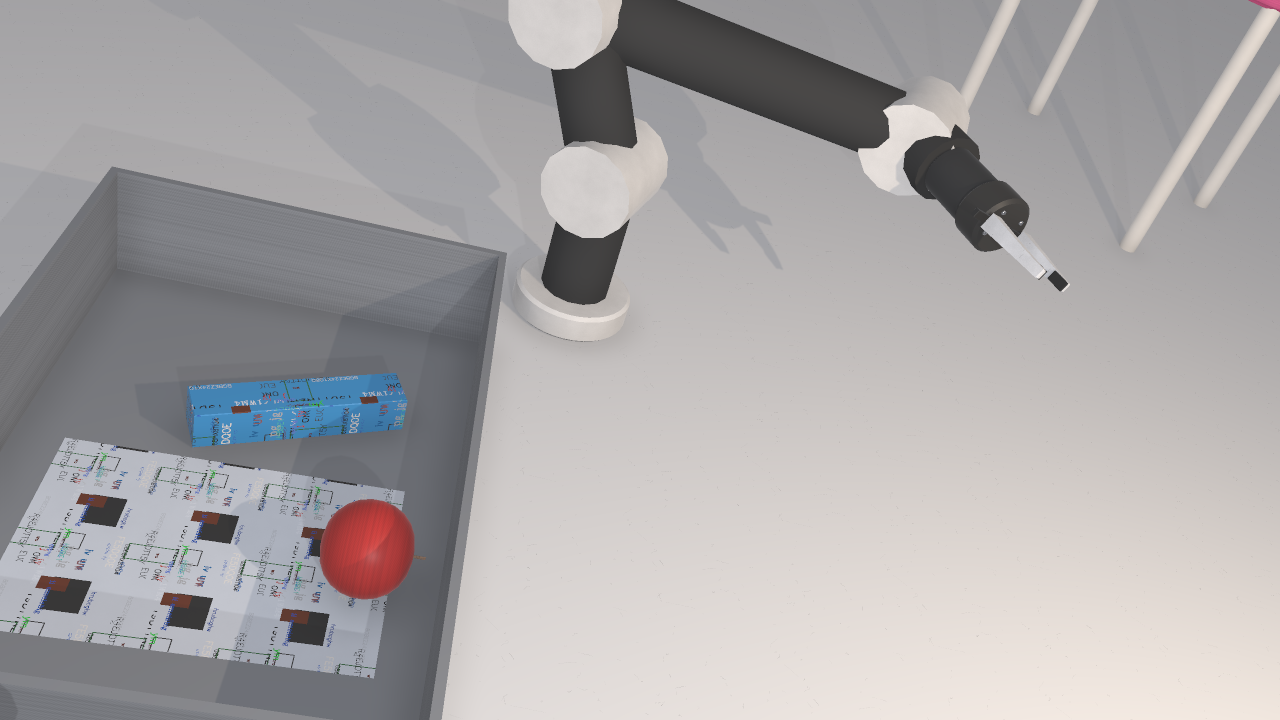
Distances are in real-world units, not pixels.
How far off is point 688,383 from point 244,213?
20.25 inches

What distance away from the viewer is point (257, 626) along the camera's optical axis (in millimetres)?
916

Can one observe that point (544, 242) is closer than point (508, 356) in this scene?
No

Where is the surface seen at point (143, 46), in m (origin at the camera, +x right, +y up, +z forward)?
(-0.692, 0.437, 1.614)

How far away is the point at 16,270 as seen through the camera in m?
1.176

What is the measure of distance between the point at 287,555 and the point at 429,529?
0.127 metres

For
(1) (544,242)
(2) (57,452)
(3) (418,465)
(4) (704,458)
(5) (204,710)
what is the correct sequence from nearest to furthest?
(5) (204,710), (2) (57,452), (3) (418,465), (4) (704,458), (1) (544,242)

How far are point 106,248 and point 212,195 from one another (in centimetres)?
11.9

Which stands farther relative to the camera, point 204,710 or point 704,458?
point 704,458

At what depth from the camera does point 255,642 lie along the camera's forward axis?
0.904m

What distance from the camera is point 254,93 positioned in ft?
5.227

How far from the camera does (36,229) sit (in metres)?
1.236

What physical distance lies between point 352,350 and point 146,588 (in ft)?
1.195

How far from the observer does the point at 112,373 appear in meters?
1.093

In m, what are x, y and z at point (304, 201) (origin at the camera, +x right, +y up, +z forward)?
(-0.410, 0.194, 1.416)

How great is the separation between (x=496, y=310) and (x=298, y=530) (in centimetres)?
28.3

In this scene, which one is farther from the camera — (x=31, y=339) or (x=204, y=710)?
(x=31, y=339)

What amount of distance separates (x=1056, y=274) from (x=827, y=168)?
78.3cm

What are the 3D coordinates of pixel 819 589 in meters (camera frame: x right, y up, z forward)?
(0.174, -0.223, 1.122)

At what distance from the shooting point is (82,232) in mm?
1080

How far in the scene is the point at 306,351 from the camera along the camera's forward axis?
3.911ft

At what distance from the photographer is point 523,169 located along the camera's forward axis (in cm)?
162.7

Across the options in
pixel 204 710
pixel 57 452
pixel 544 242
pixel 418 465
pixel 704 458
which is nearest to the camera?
pixel 204 710
